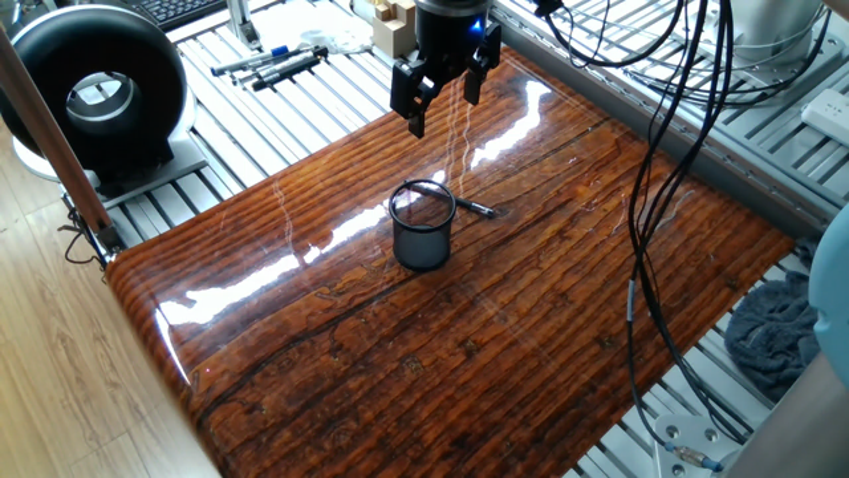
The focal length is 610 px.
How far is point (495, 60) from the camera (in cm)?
72.2
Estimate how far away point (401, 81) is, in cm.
65.5
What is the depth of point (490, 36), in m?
0.695
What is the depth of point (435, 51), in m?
0.644
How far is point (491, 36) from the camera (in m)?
0.693
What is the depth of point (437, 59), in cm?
65.0
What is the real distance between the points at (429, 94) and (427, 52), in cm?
4.8
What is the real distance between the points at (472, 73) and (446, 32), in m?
0.124
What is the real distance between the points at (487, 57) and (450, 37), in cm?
12.2
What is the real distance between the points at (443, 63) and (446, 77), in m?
0.017
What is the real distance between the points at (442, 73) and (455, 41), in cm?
4.7
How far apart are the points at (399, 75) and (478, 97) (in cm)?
13.9
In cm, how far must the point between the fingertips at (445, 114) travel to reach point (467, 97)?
4.2
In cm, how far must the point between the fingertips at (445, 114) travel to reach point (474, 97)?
4.3
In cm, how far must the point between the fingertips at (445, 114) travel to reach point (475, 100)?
4.3
